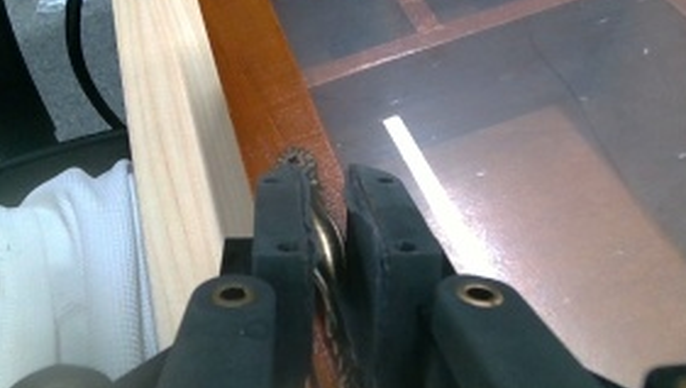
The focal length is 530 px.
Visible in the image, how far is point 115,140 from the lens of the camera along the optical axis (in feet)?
1.322

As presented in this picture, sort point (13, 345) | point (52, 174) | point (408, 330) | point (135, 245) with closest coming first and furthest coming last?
point (408, 330) < point (13, 345) < point (135, 245) < point (52, 174)

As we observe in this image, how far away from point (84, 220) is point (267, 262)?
10.20 inches

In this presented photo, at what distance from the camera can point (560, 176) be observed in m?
0.178

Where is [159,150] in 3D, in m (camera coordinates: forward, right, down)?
(0.217, -0.078, -0.019)

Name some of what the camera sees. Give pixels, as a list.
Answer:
- small metal latch (323,252)

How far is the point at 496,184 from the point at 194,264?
0.107 meters

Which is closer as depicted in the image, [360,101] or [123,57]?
[360,101]

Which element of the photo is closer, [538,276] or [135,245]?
[538,276]

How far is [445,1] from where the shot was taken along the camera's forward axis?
0.692ft

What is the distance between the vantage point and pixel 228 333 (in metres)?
0.062

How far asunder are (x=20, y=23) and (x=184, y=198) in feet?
5.059

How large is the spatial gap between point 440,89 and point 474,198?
0.143 ft

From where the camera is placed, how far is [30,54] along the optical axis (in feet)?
4.307

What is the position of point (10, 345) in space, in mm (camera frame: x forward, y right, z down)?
(243, -162, 75)

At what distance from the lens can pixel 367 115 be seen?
18.7 cm

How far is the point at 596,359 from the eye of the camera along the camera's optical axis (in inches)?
5.29

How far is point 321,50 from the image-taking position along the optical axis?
0.652 feet
